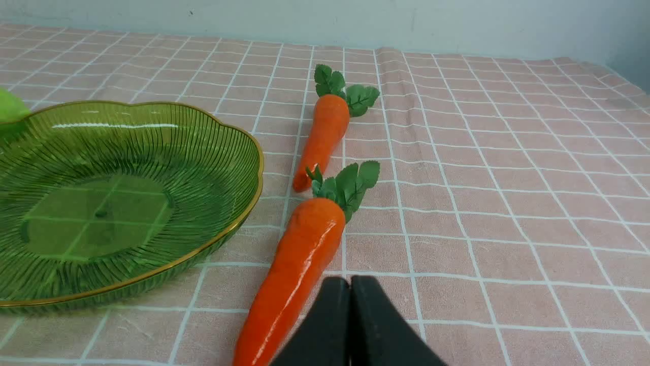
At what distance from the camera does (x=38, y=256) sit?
320 millimetres

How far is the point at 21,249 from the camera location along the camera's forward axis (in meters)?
0.324

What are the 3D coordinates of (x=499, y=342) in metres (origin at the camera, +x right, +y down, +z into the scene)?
(0.103, 0.094, 0.288)

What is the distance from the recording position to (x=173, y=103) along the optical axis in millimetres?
430

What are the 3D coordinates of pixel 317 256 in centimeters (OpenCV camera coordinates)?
(-1.2, 4.3, 30.2)

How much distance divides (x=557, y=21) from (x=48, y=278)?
0.731m

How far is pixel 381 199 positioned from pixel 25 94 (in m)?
0.430

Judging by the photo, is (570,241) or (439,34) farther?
(439,34)

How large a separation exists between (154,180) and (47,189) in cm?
8.2

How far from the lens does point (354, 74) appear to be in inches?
25.35

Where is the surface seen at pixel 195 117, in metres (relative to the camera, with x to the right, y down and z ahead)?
(-0.129, -0.068, 0.426)

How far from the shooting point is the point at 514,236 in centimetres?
37.4

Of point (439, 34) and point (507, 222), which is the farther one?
point (439, 34)

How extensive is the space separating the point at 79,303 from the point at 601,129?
1.804 feet

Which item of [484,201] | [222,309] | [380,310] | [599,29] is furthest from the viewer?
[599,29]

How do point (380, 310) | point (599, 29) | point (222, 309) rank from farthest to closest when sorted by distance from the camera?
point (599, 29) > point (222, 309) > point (380, 310)

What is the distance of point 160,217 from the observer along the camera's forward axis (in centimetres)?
36.5

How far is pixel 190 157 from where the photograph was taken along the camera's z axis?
423 millimetres

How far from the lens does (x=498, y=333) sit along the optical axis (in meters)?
0.294

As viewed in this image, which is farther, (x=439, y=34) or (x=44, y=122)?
(x=439, y=34)

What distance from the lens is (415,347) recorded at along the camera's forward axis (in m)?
0.081

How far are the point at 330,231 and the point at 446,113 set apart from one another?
0.994 ft

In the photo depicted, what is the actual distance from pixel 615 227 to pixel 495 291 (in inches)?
5.73
